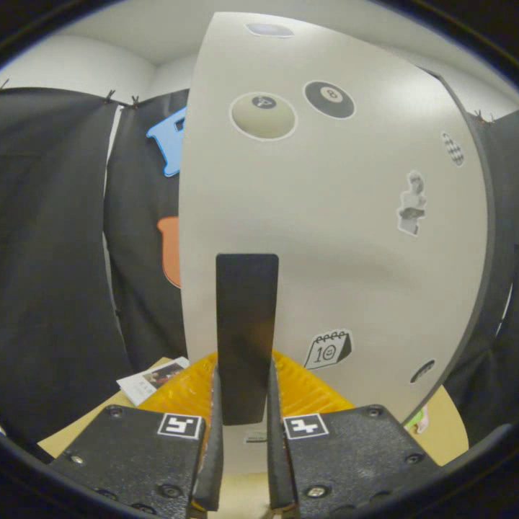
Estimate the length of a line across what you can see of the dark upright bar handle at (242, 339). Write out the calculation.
True size ≈ 3.1 cm
Edges: (217, 339), (273, 339)
Size in the image = 273 - 217 = 56 px
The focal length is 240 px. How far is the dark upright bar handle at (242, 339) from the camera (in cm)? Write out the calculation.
Distance from the camera = focal length · true size / size in the image = 240 · 3.1 / 56 = 13.3 cm
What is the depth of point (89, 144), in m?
0.707
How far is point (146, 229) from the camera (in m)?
0.826
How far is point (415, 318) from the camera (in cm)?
18.8
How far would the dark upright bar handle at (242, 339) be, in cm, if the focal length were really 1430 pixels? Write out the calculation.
Distance from the camera = focal length · true size / size in the image = 1430 · 3.1 / 56 = 79.2 cm
